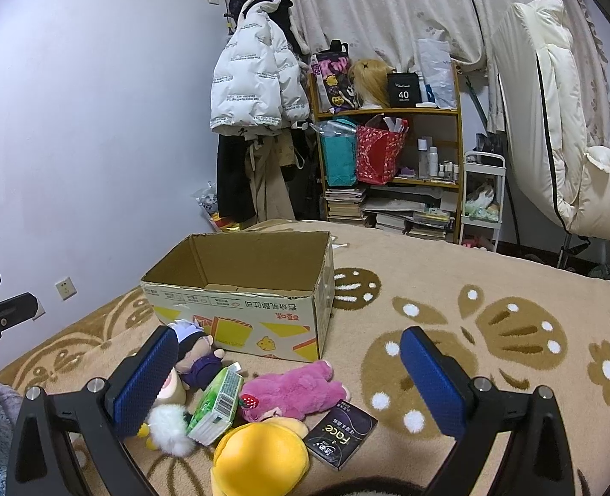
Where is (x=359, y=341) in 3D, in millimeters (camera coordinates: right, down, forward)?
(74, 122, 328)

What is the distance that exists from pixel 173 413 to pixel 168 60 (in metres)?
1.558

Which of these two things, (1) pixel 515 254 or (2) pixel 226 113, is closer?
(2) pixel 226 113

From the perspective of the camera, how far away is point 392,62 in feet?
3.336

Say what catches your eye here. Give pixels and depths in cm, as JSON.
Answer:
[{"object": "pink plush bear", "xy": [293, 390], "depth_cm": 23.4}]

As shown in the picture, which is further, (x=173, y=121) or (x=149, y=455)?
(x=173, y=121)

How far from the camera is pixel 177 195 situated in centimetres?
126.7

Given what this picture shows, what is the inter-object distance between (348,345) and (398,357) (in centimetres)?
6.8

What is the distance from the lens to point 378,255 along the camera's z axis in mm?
522

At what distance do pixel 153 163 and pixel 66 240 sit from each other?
0.584 m

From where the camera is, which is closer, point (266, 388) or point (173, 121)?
point (266, 388)

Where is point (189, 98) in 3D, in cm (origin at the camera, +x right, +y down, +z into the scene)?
(-62.8, -83.2, 118.7)

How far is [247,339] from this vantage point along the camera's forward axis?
12.19 inches

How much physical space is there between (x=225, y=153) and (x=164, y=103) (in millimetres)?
460

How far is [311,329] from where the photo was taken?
27.6 centimetres

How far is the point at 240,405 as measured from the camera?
21.9 centimetres

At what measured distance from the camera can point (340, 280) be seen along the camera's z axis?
0.455 m

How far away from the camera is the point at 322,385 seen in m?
0.240
